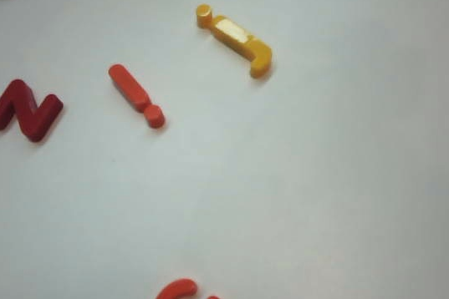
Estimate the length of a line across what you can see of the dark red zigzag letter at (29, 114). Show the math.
Real span ~ 2.3 cm
Opposite edges: (1, 96), (48, 127)
Apparent span = sqrt((48 - 1)**2 + (127 - 96)**2) = 56 px
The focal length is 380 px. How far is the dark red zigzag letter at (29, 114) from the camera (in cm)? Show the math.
Depth = focal length * real span / apparent span = 380 * 2.3 / 56 = 15.6 cm
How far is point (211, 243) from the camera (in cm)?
13.3
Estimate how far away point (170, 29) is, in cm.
16.7
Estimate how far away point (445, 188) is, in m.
0.137
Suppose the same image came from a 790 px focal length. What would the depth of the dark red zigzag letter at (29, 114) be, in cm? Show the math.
Depth = focal length * real span / apparent span = 790 * 2.3 / 56 = 32.4 cm
